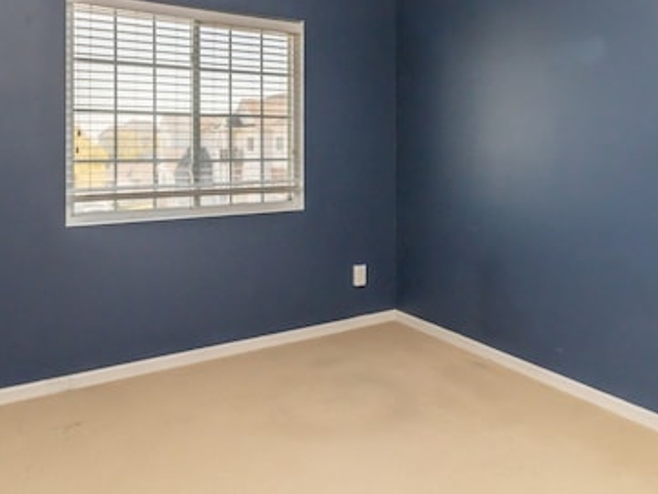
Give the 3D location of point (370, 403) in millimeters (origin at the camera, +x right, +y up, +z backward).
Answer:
(197, -712, -2782)

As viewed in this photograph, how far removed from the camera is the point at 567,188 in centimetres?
279

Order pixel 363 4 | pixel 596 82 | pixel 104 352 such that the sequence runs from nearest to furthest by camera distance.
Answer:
pixel 596 82 → pixel 104 352 → pixel 363 4

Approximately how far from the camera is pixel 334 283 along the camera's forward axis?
375 centimetres

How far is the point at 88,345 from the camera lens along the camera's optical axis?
2.99 metres

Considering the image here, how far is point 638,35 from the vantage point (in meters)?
2.37

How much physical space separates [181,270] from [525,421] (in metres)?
1.88

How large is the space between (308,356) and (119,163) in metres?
1.50

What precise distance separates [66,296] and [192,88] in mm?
1266

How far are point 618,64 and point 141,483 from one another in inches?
101

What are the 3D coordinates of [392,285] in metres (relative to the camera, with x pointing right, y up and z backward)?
(0.44, -0.25, -4.02)

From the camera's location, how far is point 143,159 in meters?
3.04

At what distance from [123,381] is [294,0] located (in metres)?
2.35

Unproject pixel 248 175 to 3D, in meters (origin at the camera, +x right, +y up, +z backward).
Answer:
(-0.48, 0.44, -3.41)

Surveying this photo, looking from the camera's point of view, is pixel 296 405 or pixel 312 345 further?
pixel 312 345

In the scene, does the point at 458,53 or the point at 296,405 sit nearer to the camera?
the point at 296,405

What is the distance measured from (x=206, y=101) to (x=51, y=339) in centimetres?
147

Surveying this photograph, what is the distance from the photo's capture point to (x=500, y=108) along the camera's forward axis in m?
3.08

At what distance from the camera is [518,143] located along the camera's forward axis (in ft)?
9.85

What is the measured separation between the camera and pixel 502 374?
3.11 m

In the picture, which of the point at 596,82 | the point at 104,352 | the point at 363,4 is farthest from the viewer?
the point at 363,4

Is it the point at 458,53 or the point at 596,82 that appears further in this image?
the point at 458,53

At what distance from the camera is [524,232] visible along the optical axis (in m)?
3.04
